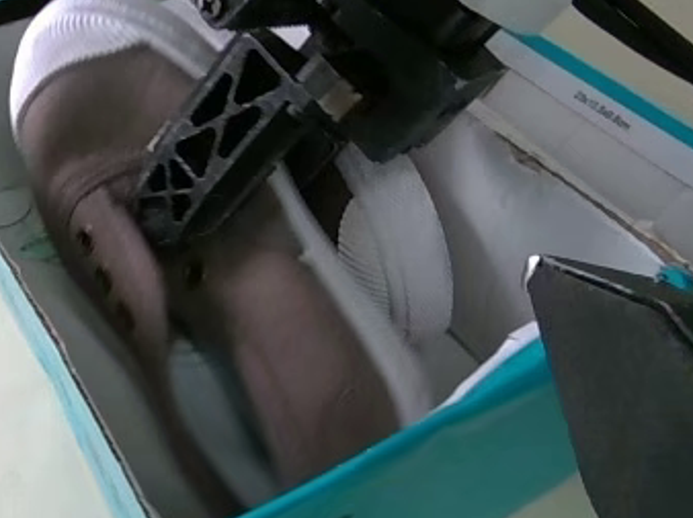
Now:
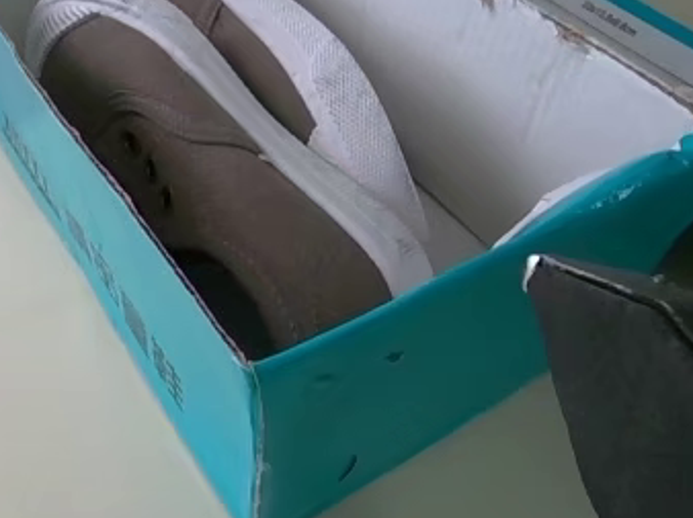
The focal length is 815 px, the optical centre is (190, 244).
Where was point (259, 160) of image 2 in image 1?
moved
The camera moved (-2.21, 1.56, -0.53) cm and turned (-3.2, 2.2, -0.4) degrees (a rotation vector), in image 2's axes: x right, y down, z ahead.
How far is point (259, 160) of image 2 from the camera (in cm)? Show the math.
In image 1: it moved, so can't triangulate
Depth by eye ≈ 22.8 cm
